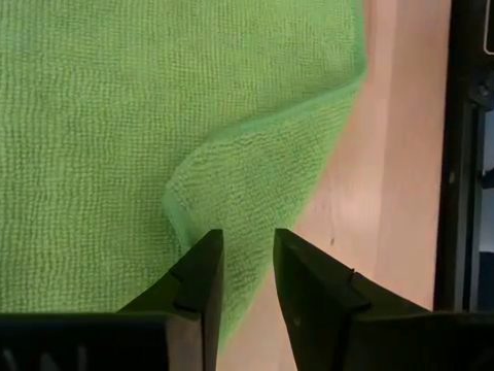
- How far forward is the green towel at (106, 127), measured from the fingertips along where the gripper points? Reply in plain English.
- I'd say 21 millimetres.
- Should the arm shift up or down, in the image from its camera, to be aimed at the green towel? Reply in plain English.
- Nudge it up.
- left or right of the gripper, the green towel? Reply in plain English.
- Going by the photo, left.
